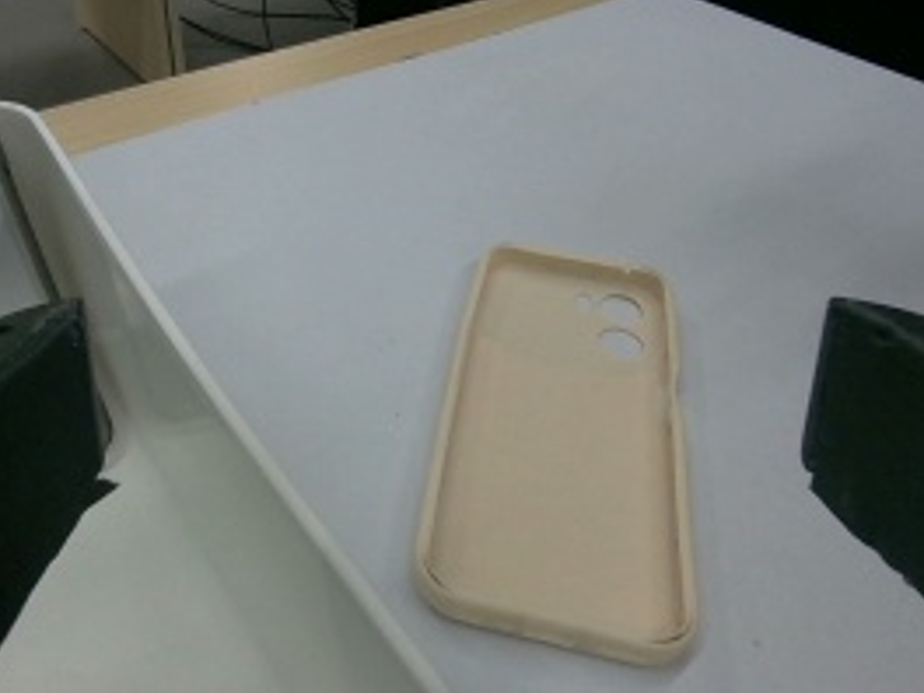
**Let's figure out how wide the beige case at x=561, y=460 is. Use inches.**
3.3 inches

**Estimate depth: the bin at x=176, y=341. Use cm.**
16.1 centimeters

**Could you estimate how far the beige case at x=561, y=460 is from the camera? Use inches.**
10.2 inches

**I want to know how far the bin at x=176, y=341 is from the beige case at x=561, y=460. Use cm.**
15.2 centimeters

